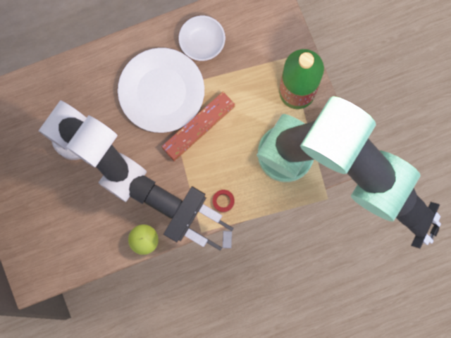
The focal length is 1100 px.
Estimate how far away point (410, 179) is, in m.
2.241
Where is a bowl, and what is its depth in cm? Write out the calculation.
Pixel: (201, 38)
Edges: (179, 38), (224, 38)
Size in pixels = 224 - 179 = 45 px
Actual size ≈ 10.8 cm
Depth = focal length * actual size / size in pixels = 1100 * 10.8 / 45 = 264.0 cm
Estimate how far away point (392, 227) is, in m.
3.437
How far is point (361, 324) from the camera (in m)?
3.394
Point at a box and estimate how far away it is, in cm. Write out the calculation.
Pixel: (198, 126)
Edges: (168, 153), (229, 98)
Size in pixels = sqrt((229 - 168)^2 + (153 - 98)^2) = 82 px
Actual size ≈ 19.5 cm
Depth = focal length * actual size / size in pixels = 1100 * 19.5 / 82 = 261.6 cm
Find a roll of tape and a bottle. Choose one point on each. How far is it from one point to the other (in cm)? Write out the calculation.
Roll of tape: pixel (228, 195), depth ≈ 257.9 cm
Bottle: pixel (301, 78), depth ≈ 237.4 cm
Offset in the image plane ≈ 30.1 cm
Depth offset = 257.9 - 237.4 = 20.5 cm
Distance = sqrt(offset in the image plane^2 + depth offset^2) = sqrt(30.1^2 + 20.5^2) = 36.4 cm
